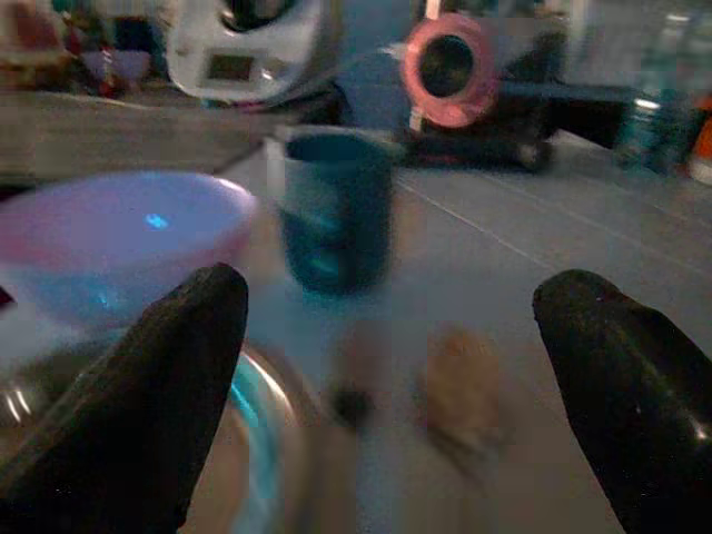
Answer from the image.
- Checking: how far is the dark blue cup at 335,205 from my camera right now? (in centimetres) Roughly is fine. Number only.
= 23
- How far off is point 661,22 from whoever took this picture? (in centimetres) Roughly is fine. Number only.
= 54
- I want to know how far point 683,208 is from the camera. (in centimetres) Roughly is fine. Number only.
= 43
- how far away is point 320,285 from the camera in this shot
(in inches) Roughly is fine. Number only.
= 11
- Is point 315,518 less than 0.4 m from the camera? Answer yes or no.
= yes
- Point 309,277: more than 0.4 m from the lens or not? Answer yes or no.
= no
